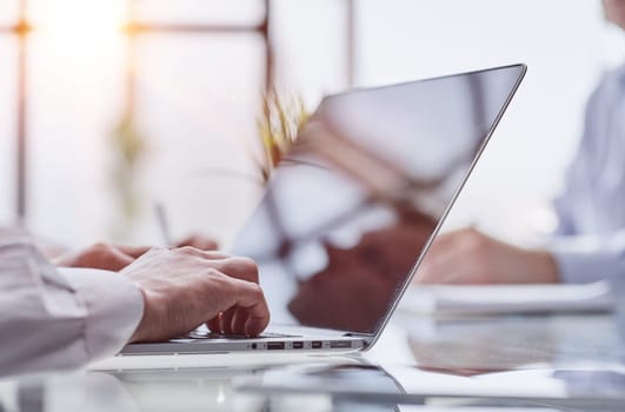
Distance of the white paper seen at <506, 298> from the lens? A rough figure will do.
About 5 ft
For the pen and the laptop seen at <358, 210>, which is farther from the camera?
The pen
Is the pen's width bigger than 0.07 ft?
Nope
